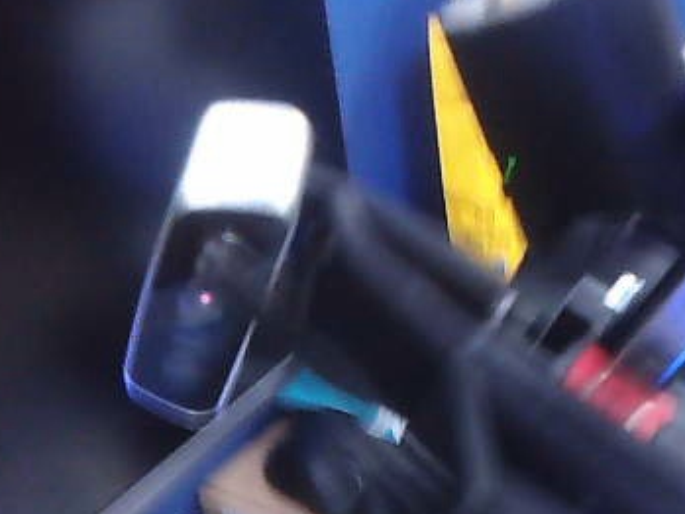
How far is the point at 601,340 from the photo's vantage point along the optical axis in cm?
16.4

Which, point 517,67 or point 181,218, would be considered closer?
point 181,218

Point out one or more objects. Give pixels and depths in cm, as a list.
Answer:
- webcam (216,261): 18.6 cm

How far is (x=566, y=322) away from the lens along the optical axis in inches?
6.65

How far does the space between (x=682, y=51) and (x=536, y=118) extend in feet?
0.13

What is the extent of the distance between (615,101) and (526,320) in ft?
0.24

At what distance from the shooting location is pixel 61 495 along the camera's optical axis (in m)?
0.42

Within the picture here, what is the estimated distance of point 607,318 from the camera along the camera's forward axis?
0.547 ft

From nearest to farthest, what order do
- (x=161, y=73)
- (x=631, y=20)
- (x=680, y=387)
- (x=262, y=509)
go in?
(x=680, y=387), (x=631, y=20), (x=161, y=73), (x=262, y=509)

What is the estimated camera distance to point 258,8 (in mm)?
469

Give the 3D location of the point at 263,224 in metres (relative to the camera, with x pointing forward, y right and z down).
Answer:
(0.175, -0.015, -0.006)

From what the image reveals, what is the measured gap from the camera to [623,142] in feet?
0.71

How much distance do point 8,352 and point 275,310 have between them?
0.736 feet

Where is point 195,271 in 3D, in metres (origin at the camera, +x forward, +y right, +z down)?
(0.189, -0.030, 0.003)

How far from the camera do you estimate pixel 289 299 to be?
0.20 metres

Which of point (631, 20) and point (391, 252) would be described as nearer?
point (391, 252)

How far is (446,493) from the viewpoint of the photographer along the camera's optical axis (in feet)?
0.54

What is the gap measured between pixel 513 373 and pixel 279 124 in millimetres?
66
